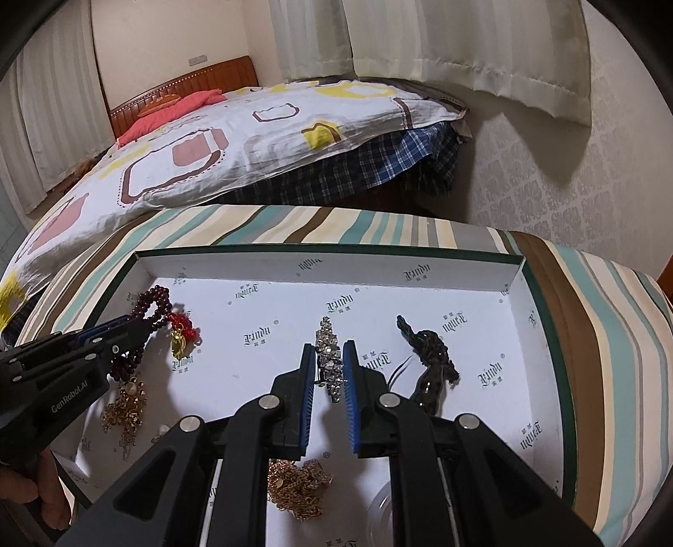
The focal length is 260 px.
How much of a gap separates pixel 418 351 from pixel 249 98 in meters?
1.278

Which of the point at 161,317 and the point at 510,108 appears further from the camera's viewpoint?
the point at 510,108

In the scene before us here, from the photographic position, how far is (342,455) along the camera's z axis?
105 millimetres

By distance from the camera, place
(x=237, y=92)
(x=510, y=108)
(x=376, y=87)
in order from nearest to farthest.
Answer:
(x=510, y=108)
(x=376, y=87)
(x=237, y=92)

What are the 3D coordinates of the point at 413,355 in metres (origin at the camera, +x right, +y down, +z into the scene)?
(0.045, 0.047, 0.141)

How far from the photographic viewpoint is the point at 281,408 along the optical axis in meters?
0.069

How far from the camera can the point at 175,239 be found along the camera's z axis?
269 mm

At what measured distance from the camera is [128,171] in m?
0.426

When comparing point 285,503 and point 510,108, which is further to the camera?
point 510,108

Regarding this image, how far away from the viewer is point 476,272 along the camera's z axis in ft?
0.512

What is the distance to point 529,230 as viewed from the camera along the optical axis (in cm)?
59.4

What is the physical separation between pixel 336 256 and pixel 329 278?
2.0 cm

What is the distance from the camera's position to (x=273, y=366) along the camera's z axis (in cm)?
14.4

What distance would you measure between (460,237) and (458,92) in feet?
2.121

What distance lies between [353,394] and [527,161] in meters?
0.747

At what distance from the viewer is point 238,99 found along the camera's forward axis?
1.096 metres

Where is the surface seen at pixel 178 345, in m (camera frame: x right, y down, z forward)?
(-0.108, 0.048, 0.149)

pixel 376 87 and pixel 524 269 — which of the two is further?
pixel 376 87

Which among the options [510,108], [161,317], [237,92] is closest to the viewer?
[161,317]

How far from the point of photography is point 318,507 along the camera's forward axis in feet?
0.274

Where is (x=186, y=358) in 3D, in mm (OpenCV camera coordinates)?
(-103, 57, 150)

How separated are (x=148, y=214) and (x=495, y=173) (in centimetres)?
87.0

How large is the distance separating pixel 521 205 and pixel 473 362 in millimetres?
693
